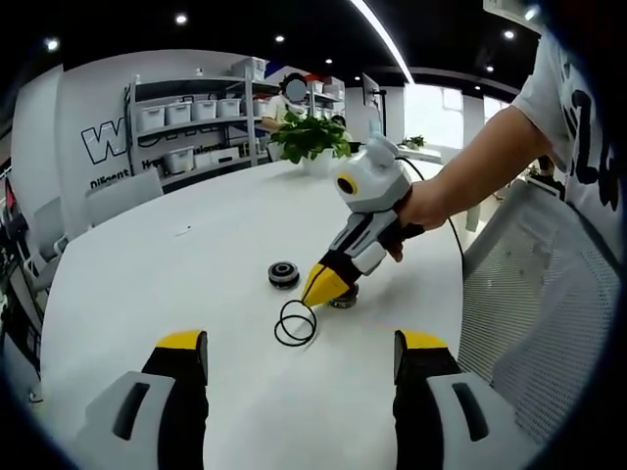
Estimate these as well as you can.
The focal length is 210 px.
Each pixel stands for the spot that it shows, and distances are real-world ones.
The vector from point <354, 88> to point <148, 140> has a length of 536.3 centimetres.
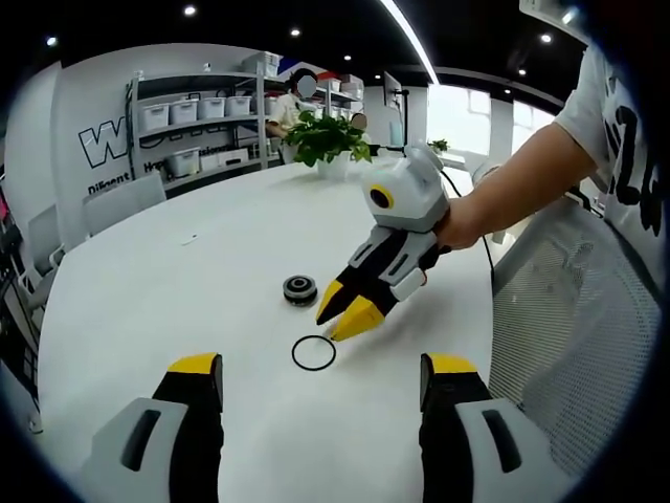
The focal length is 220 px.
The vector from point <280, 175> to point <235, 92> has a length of 234.1 centimetres.
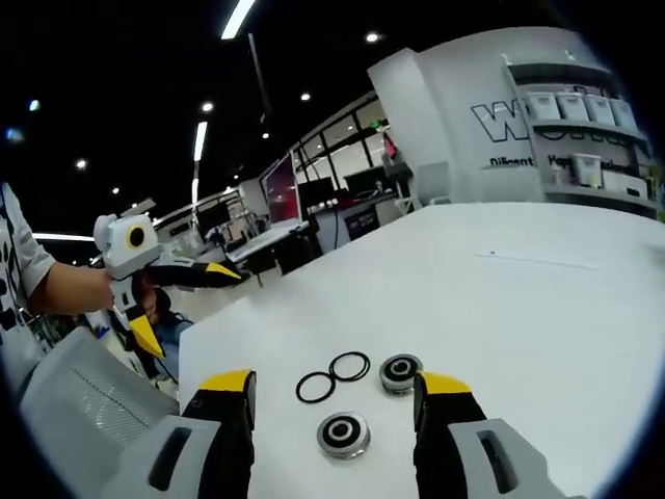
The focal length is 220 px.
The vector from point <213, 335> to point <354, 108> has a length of 393.4 centimetres.
